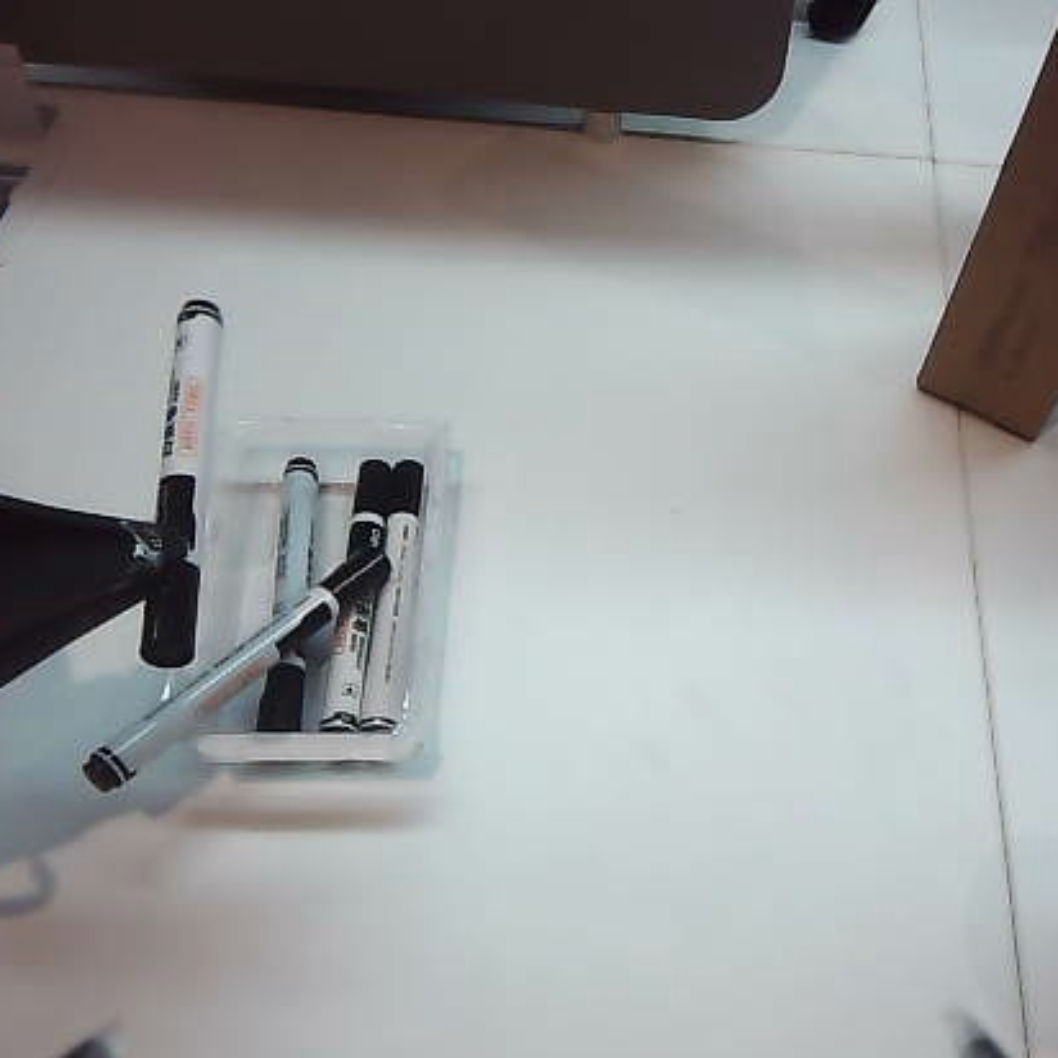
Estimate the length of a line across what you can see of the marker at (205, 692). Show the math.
Real span: about 14.4 cm
Edges: (90, 782), (382, 556)
Span in pixels = sqrt((382 - 90)^2 + (782 - 556)^2) = 369 px
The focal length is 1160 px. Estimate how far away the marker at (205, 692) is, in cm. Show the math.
Depth = focal length * real span / span in pixels = 1160 * 14.4 / 369 = 45.3 cm
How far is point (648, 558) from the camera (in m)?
0.537
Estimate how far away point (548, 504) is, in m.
0.551
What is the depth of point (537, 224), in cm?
66.3
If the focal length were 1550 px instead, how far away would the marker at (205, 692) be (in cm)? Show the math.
Depth = focal length * real span / span in pixels = 1550 * 14.4 / 369 = 60.5 cm
